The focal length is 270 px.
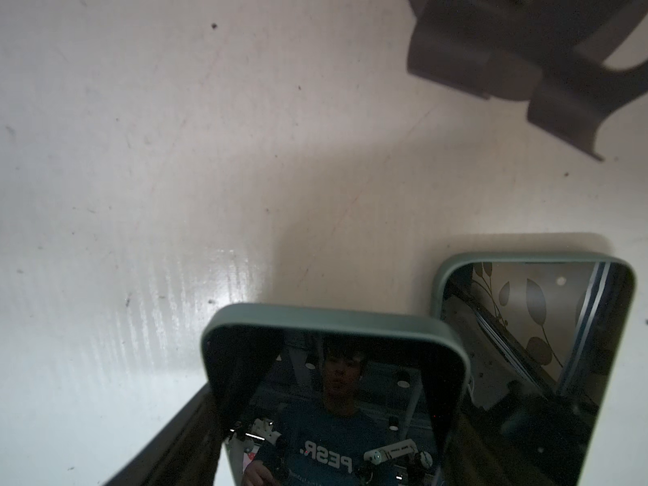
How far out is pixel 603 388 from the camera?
0.110 m

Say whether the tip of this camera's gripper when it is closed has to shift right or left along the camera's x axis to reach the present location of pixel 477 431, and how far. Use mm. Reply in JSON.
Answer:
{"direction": "right", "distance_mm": 37}

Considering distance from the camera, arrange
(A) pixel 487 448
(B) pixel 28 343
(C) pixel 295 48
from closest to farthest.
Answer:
(A) pixel 487 448
(C) pixel 295 48
(B) pixel 28 343

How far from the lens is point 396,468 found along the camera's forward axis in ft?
0.305

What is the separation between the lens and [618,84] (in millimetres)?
64

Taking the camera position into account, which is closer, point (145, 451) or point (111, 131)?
point (145, 451)

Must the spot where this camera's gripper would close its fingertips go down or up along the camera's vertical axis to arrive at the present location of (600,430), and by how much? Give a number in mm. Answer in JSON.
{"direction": "down", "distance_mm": 34}

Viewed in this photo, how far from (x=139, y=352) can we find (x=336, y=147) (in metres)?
0.111

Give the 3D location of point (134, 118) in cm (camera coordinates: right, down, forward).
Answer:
(-6.2, -3.9, 9.0)

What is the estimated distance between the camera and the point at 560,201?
0.099 meters

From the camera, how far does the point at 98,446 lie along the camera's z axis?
12.6 centimetres

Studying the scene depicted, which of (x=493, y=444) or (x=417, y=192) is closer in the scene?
(x=493, y=444)

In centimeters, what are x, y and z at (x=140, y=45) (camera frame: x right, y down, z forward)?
(-5.8, -5.8, 8.5)

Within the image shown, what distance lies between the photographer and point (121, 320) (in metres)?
0.111

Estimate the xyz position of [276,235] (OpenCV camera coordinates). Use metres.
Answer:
(-0.017, -0.003, 0.102)

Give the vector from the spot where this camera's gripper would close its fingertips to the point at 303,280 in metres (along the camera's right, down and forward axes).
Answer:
(-0.009, -0.034, 0.012)

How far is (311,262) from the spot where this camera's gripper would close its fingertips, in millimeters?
42

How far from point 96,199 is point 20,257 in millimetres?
38

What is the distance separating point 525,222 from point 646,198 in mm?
45

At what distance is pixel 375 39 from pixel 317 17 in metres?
0.019

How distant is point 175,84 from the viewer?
3.46 inches

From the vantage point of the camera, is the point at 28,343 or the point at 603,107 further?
the point at 28,343

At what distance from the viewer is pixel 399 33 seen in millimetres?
85

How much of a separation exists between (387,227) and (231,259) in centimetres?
6.0

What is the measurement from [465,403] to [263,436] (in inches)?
2.51

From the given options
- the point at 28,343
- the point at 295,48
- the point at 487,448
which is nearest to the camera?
the point at 487,448

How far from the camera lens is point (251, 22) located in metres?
0.084
